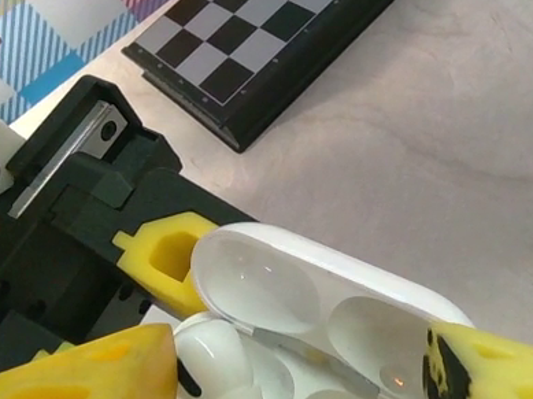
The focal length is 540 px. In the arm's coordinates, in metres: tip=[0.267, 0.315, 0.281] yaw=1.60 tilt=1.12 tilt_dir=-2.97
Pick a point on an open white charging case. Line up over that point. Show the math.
Open white charging case: pixel (326, 289)
Spot straight below the gripper: (320, 369)
Offset right in the picture ≈ 0.004 m
Offset up in the picture ≈ 0.011 m
Picture right, in the arm's axes = (cos(yaw), sin(yaw)) = (cos(1.60), sin(1.60)) = (-0.029, 1.000)
Picture up, in the arm's axes = (-sin(yaw), cos(yaw)) = (-1.000, -0.029)
Move = offset right · picture right + offset up · picture up = 0.004 · (-0.029, 1.000) + 0.011 · (-1.000, -0.029) = (-0.011, 0.004) m
New position = tip + move = (0.267, 0.315) + (-0.011, 0.004) = (0.256, 0.319) m
Length of the move = √((-0.011)² + 0.004²) = 0.012 m
Lined up already (within 0.02 m)? 0.012 < 0.02, so yes
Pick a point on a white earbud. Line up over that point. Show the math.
White earbud: pixel (217, 366)
Spot straight below the gripper: (320, 369)
Offset right in the picture ≈ -0.018 m
Offset up in the picture ≈ 0.001 m
Picture right, in the arm's axes = (cos(yaw), sin(yaw)) = (cos(1.60), sin(1.60)) = (-0.029, 1.000)
Picture up, in the arm's axes = (-sin(yaw), cos(yaw)) = (-1.000, -0.029)
Move = offset right · picture right + offset up · picture up = -0.018 · (-0.029, 1.000) + 0.001 · (-1.000, -0.029) = (0.000, -0.018) m
New position = tip + move = (0.267, 0.315) + (0.000, -0.018) = (0.267, 0.297) m
Length of the move = √(0.000² + (-0.018)²) = 0.018 m
Lined up already (within 0.02 m)? 0.018 < 0.02, so yes
